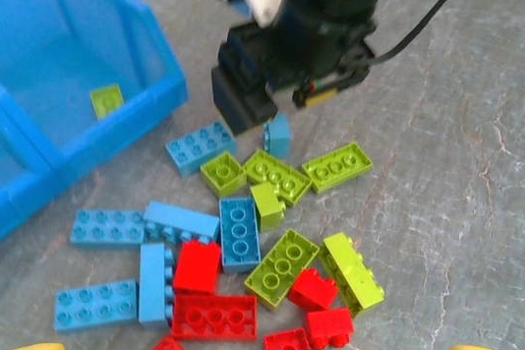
Along the camera's depth axis, the light blue brick @ (100, 306) relative to the bright blue plastic tray @ (29, 46) is closer.
From the camera's view, relative to the light blue brick @ (100, 306), the lime brick @ (327, 171) is on the right.
Left/right direction to push the lime brick @ (327, 171) to the bright blue plastic tray @ (29, 46): left.
The bright blue plastic tray @ (29, 46) is the target; the vertical direction the light blue brick @ (100, 306) needs to travel in the image is up.
The vertical direction in the picture that takes the lime brick @ (327, 171) to the bright blue plastic tray @ (29, 46) is up.
